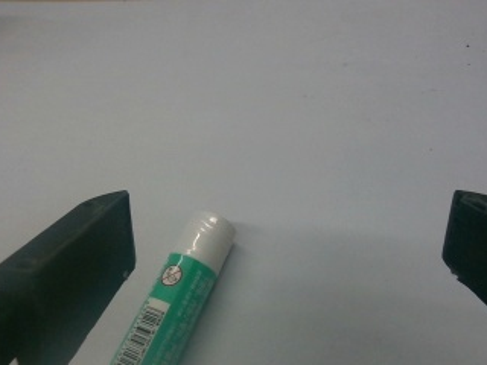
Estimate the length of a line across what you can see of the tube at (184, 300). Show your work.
Actual size ≈ 2.4 cm
Opposite edges: (154, 284), (201, 310)
Size in the image = √((201 − 154)² + (310 − 284)²) = 54 px
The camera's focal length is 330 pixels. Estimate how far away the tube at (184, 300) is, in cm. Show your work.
Distance from the camera = focal length × actual size ÷ size in the image = 330 × 2.4 ÷ 54 = 14.7 cm
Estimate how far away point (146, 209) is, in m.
0.200
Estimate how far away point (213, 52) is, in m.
0.301
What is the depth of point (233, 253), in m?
0.177
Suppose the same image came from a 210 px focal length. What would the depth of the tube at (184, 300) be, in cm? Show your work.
Distance from the camera = focal length × actual size ÷ size in the image = 210 × 2.4 ÷ 54 = 9.3 cm
